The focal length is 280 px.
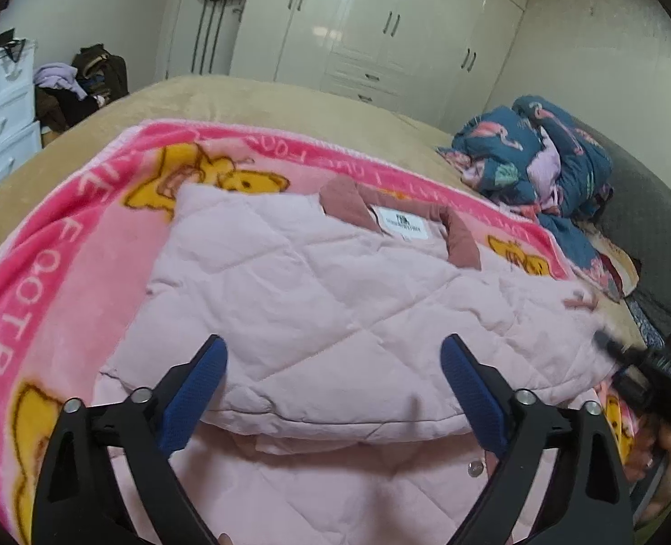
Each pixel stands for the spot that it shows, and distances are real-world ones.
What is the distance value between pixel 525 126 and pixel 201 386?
1.225m

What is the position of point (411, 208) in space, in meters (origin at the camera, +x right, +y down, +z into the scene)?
(0.116, -0.098, 0.410)

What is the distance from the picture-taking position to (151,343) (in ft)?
0.429

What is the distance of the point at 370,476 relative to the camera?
0.143 m

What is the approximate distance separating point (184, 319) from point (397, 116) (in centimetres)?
153.1

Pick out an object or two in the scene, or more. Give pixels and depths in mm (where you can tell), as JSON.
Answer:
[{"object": "pale pink quilted jacket", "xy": [333, 302], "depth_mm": 178}, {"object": "pink cartoon blanket", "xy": [61, 229]}]

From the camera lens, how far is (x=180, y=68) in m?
2.038

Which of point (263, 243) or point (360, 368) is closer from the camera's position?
point (360, 368)

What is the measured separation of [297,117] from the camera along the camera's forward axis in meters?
0.746

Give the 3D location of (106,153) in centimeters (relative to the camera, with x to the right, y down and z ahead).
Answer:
(-38.4, -19.7, 31.6)

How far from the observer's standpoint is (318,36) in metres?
1.651

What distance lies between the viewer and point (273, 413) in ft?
0.417

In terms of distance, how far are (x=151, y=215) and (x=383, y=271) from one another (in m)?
0.267

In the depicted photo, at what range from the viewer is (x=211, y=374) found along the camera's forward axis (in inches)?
3.87

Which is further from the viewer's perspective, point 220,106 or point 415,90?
point 415,90

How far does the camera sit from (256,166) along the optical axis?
404mm

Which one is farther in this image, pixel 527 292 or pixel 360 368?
pixel 527 292

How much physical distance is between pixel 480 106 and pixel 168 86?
271.9 centimetres
